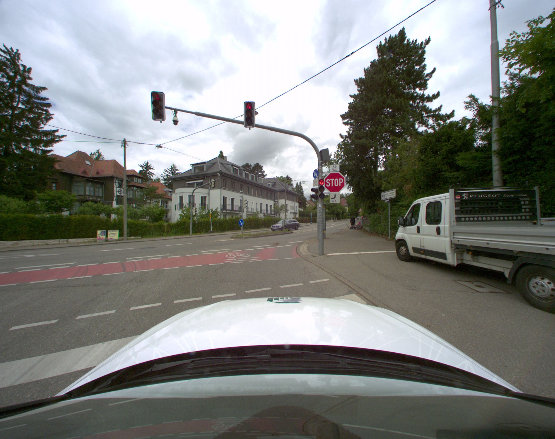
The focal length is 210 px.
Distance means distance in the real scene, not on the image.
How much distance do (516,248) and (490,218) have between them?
78.5 inches

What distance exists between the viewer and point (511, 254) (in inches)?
154

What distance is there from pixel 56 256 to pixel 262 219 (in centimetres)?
3153

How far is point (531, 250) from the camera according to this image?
11.1 feet

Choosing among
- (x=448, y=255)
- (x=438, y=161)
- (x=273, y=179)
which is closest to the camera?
(x=448, y=255)

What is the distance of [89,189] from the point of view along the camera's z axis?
39701 mm

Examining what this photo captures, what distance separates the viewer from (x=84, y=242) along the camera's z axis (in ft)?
63.3

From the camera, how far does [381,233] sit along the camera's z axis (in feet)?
52.1

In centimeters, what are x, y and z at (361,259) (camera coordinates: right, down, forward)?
(297, 150, 765)

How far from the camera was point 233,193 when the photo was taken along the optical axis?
39.0m

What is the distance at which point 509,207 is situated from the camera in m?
5.07

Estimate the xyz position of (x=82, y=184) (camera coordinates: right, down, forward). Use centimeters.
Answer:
(-3751, -628, 3908)

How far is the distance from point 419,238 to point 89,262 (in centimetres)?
1178

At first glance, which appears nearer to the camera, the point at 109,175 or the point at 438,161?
the point at 438,161

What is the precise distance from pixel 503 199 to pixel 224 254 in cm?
958

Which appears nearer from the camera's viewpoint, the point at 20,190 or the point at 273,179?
the point at 20,190

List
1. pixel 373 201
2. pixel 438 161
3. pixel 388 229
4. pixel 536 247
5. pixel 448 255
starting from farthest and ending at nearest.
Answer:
pixel 373 201 → pixel 388 229 → pixel 438 161 → pixel 448 255 → pixel 536 247

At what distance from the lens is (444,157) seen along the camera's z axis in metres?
8.72

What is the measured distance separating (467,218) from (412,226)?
5.71 ft

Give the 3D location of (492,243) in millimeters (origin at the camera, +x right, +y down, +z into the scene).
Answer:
(4081, 490, 4021)

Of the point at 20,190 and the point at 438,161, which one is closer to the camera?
the point at 438,161

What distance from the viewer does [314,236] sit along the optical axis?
18.1 meters

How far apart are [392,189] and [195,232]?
888 inches
